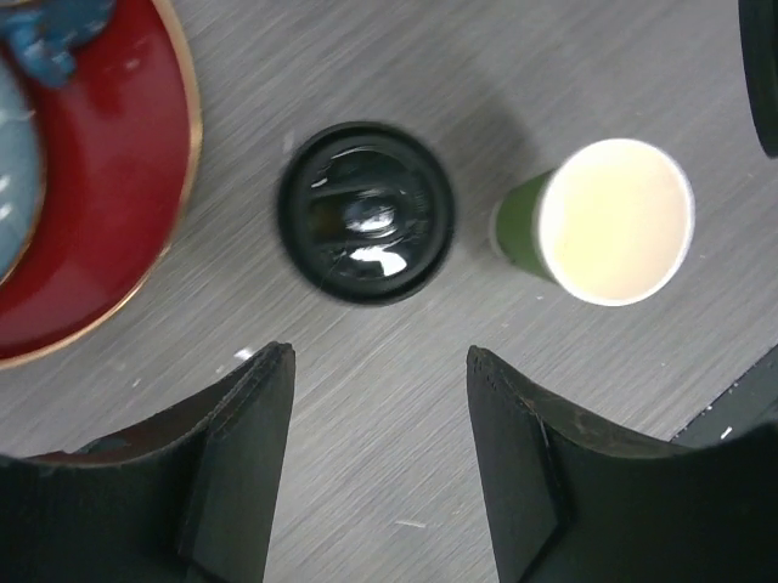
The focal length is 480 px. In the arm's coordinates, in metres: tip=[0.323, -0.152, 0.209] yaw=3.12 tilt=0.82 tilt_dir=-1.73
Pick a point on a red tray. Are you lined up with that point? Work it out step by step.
Red tray: at (123, 128)
Going straight down, the gripper lands at: (344, 300)
Gap right in the image ≈ -0.140 m
Gap up in the image ≈ 0.114 m
Image right, in the arm's axes = (cos(yaw), sin(yaw)) = (cos(3.12), sin(3.12)) = (-1.000, 0.022)
Image up, in the arm's axes = (-sin(yaw), cos(yaw)) = (-0.022, -1.000)
Move = gap right × image right + gap up × image up = -0.140 × (-1.000, 0.022) + 0.114 × (-0.022, -1.000) = (0.137, -0.117) m
Goal = tip + move = (0.323, -0.152) + (0.137, -0.117) = (0.460, -0.269) m
Length of the move = √(0.137² + (-0.117)²) = 0.180 m
Lined up (within 0.02 m)? 0.180 ≥ 0.02, so no
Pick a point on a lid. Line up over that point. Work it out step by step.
Lid: at (366, 197)
Going straight down, the gripper lands at: (344, 300)
Gap right in the image ≈ 0.004 m
Gap up in the image ≈ 0.056 m
Image right, in the arm's axes = (cos(yaw), sin(yaw)) = (cos(3.12), sin(3.12)) = (-1.000, 0.022)
Image up, in the arm's axes = (-sin(yaw), cos(yaw)) = (-0.022, -1.000)
Move = gap right × image right + gap up × image up = 0.004 × (-1.000, 0.022) + 0.056 × (-0.022, -1.000) = (-0.005, -0.056) m
Goal = tip + move = (0.323, -0.152) + (-0.005, -0.056) = (0.318, -0.208) m
Length of the move = √((-0.005)² + (-0.056)²) = 0.056 m
Lined up before moving (within 0.02 m)? 0.056 ≥ 0.02, so no
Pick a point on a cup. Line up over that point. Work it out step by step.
Cup: at (601, 225)
Going straight down, the gripper lands at: (344, 300)
Gap right in the image ≈ 0.146 m
Gap up in the image ≈ 0.048 m
Image right, in the arm's axes = (cos(yaw), sin(yaw)) = (cos(3.12), sin(3.12)) = (-1.000, 0.022)
Image up, in the arm's axes = (-sin(yaw), cos(yaw)) = (-0.022, -1.000)
Move = gap right × image right + gap up × image up = 0.146 × (-1.000, 0.022) + 0.048 × (-0.022, -1.000) = (-0.147, -0.045) m
Goal = tip + move = (0.323, -0.152) + (-0.147, -0.045) = (0.176, -0.197) m
Length of the move = √((-0.147)² + (-0.045)²) = 0.154 m
Lined up before moving (within 0.02 m)? 0.154 ≥ 0.02, so no
